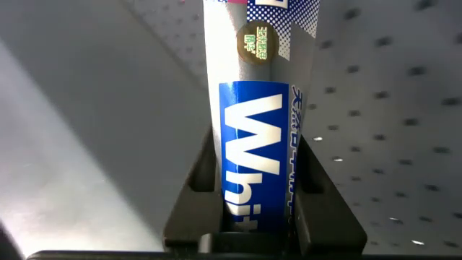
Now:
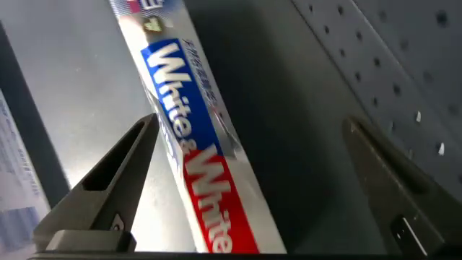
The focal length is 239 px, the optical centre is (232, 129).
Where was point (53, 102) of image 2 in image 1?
[6, 200]
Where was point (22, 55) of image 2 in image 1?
out of view
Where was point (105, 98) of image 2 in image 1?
[58, 186]
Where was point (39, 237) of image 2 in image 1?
on the gripper
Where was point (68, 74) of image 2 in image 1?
[19, 171]
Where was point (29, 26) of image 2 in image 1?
out of view
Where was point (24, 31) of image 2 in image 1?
out of view
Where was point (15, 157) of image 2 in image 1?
out of view
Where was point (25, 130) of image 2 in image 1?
out of view
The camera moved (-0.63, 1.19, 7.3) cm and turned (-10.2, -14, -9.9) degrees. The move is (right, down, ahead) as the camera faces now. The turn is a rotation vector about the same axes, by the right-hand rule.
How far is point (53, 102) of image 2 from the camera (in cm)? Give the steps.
In image 1: (6, 200)
Lens distortion: small
With the camera's turn undone = (6, 200) rotated by (10.2, 14, 9.9) degrees = (97, 120)
Disparity in x = 97 − 53 = 44 px
Pixels from centre = 97 − 232 = -135 px
Depth = (focal length × move right − pixels from centre × move ahead) / disparity = (239 × (-0.63) − (-135) × 7.3) / 44 = (-150.57 − (-985.5)) / 44 = 834.93 / 44 = 19.0 cm
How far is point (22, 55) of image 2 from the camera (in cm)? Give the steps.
In image 1: out of view, so can't triangulate
Depth ≈ 19.9 cm
